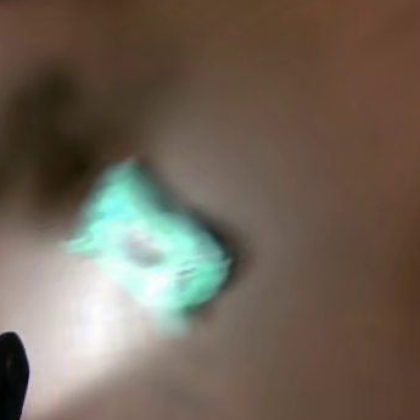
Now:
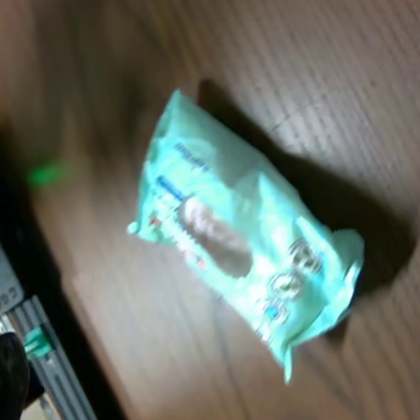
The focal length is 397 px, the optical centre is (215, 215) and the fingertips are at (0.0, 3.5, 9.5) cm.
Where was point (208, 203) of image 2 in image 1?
[143, 229]
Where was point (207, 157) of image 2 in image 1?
[142, 203]
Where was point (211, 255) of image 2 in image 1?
[136, 261]
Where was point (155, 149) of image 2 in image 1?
[100, 195]
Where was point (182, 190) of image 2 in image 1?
[124, 220]
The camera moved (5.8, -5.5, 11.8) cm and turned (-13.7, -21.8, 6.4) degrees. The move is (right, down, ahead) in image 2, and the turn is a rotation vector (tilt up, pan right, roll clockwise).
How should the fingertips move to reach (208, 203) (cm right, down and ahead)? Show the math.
Match in image 1: (143, 229)
Lens distortion: small
Without the rotation = (143, 229) rotated by (13.7, 21.8, -6.4) degrees = (293, 131)
Parallax in x = 293 - 208 = 85 px
Pixels from centre = 293 - 215 = 78 px
Depth = (focal length * move right - pixels from centre * move ahead) / parallax = (397 * 5.8 - 78 * 11.8) / 85 = (2302.6 - 920.4) / 85 = 1382.2 / 85 = 16.3 cm
Right of the camera = (x - centre x) * depth / focal length = (208 - 215) * 16.3 / 397 = -0.3 cm
Down from the camera = (y - centre y) * depth / focal length = (203 - 215) * 16.3 / 397 = -0.5 cm
Offset = (right, down, depth) - fingertips = (-0.3, -0.5, 16.3) - (0.0, 3.5, 9.5) = (-0.3, -4.0, 6.8) cm
Would closing now pinch that exact spot? no
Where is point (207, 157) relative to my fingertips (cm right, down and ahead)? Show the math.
Match in image 1: (142, 203)
Lens distortion: small
Without the rotation = (142, 203) rotated by (13.7, 21.8, -6.4) degrees = (289, 104)
Parallax in x = 289 - 207 = 82 px
Pixels from centre = 289 - 215 = 74 px
Depth = (focal length * move right - pixels from centre * move ahead) / parallax = (397 * 5.8 - 74 * 11.8) / 82 = (2302.6 - 873.2) / 82 = 1429.4 / 82 = 17.4 cm
Right of the camera = (x - centre x) * depth / focal length = (207 - 215) * 17.4 / 397 = -0.4 cm
Down from the camera = (y - centre y) * depth / focal length = (157 - 215) * 17.4 / 397 = -2.5 cm
Offset = (right, down, depth) - fingertips = (-0.4, -2.5, 17.4) - (0.0, 3.5, 9.5) = (-0.4, -6.0, 7.9) cm
Would closing now pinch that exact spot? no
